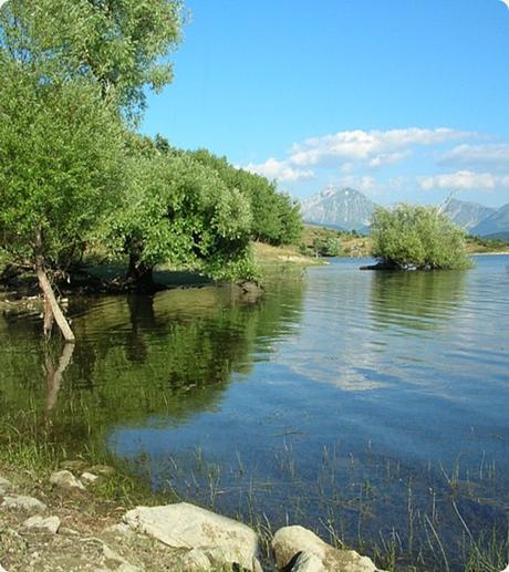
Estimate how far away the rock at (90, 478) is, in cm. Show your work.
Opposite edges: (80, 475), (96, 481)
Physical span ≈ 36.6 cm
Span in pixels = sqrt((96 - 80)^2 + (481 - 475)^2) = 17 px
Focal length ≈ 600 px
Distance = focal length * physical span / span in pixels = 600 * 36.6 / 17 = 1291.8 cm
